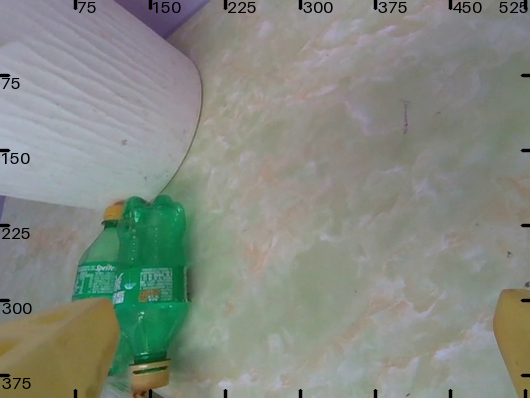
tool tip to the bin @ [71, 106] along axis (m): 0.237
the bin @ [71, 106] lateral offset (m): 0.191 left
